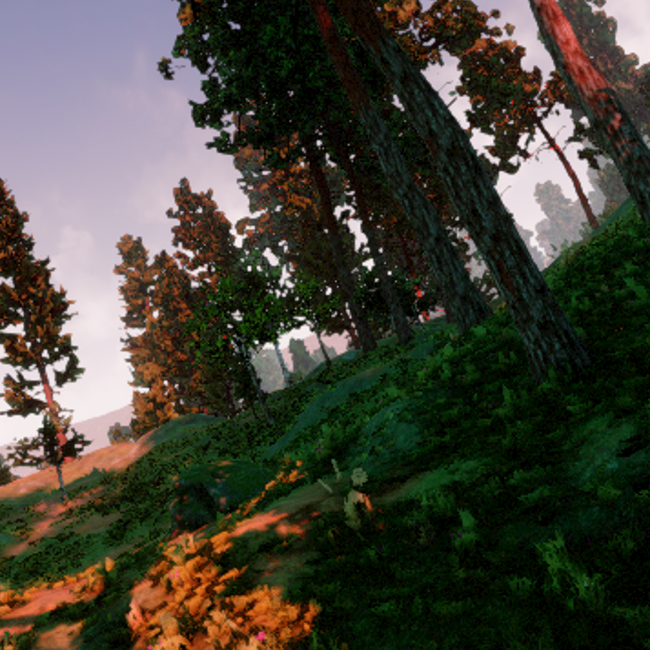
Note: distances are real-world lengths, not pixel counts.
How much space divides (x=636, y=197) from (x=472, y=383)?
10623mm

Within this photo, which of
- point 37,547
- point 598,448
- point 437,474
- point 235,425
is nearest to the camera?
point 598,448

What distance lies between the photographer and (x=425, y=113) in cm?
892

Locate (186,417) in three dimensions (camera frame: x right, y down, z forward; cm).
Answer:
(-984, 634, 4063)

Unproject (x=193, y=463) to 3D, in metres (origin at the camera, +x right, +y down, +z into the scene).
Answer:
(-6.37, 6.48, 27.94)

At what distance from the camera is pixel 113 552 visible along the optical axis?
19744 millimetres

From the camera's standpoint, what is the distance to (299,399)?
95.3 feet

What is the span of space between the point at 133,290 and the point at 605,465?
69.3 metres

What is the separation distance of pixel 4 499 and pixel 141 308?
115ft

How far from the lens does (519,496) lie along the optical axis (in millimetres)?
6515

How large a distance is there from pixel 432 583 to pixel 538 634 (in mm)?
1288

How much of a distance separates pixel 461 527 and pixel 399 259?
66636 millimetres

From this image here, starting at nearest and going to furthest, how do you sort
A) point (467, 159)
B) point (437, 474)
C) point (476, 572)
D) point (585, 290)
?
point (476, 572), point (437, 474), point (467, 159), point (585, 290)

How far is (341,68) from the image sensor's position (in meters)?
21.6

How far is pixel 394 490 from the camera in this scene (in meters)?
8.45

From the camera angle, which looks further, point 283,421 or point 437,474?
point 283,421

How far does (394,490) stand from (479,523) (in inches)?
86.6

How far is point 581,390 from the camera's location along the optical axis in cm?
762

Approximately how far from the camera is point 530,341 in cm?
874

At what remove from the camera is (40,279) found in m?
42.9

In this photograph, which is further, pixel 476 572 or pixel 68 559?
pixel 68 559

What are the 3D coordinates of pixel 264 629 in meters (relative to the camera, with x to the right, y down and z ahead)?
(-0.60, 2.82, 5.73)

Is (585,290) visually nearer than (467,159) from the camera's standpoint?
No
